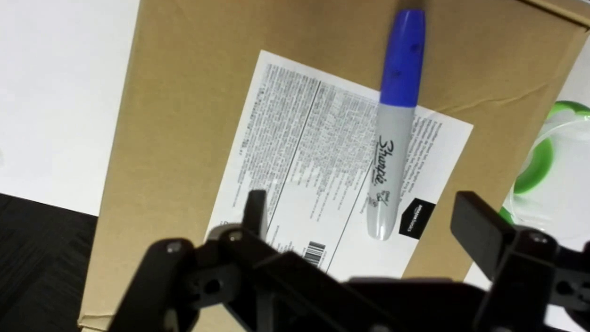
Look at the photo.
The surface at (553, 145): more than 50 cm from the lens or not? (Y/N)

N

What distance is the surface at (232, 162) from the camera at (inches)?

It's about 8.4 in away.

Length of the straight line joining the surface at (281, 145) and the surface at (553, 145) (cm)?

Estimated: 24.9 cm.

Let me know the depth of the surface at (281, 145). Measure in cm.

21.3 cm.

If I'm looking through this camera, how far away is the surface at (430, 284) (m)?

Close to 0.095 m.

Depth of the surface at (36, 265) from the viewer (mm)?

Its depth is about 1033 mm.

